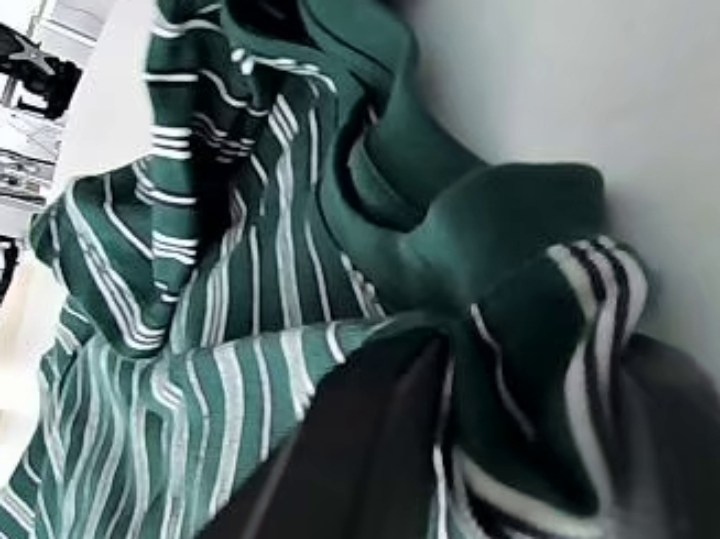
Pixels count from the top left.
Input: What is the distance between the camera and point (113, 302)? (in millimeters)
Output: about 301 millimeters
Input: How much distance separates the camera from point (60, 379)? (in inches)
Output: about 14.8 inches
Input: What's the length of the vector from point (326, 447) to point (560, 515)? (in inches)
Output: about 1.3 inches
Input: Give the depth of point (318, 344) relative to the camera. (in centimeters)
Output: about 14.7 centimeters
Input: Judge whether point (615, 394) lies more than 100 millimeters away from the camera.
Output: no
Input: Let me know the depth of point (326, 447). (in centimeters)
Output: about 7.0 centimeters
